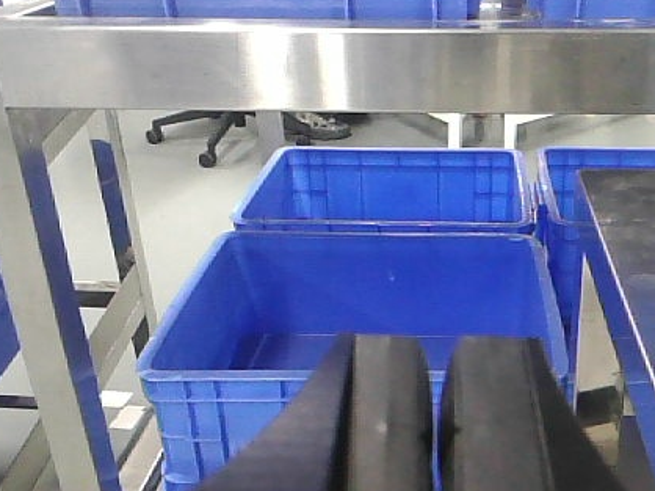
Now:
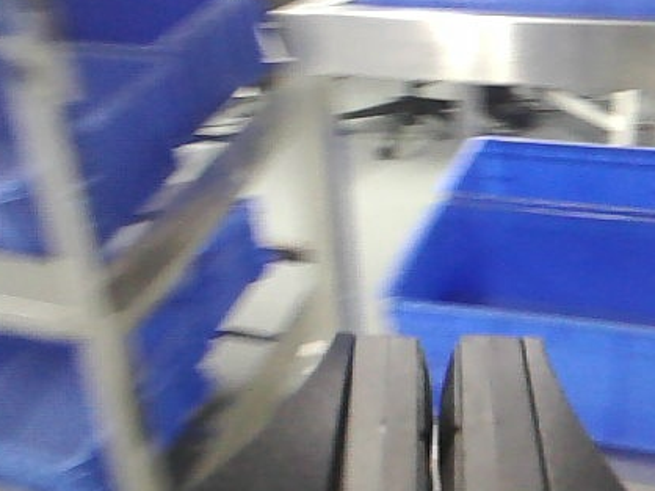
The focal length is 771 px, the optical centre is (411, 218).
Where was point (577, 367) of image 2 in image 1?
hidden
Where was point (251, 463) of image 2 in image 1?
on the gripper
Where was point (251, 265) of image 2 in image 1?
hidden
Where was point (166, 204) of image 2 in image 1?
out of view
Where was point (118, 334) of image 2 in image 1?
out of view
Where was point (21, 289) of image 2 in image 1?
out of view
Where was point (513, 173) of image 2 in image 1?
[323, 184]
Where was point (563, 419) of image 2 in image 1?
on the gripper
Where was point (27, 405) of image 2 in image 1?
out of view
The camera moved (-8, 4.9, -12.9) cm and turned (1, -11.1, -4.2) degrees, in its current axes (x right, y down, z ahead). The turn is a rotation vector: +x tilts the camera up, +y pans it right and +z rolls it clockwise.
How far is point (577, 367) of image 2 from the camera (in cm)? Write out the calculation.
Same point in image 1: hidden, so can't triangulate
Depth ≈ 84.5 cm
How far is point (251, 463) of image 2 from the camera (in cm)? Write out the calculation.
Same point in image 1: it moves with the camera, so can't triangulate
Depth ≈ 8.1 cm
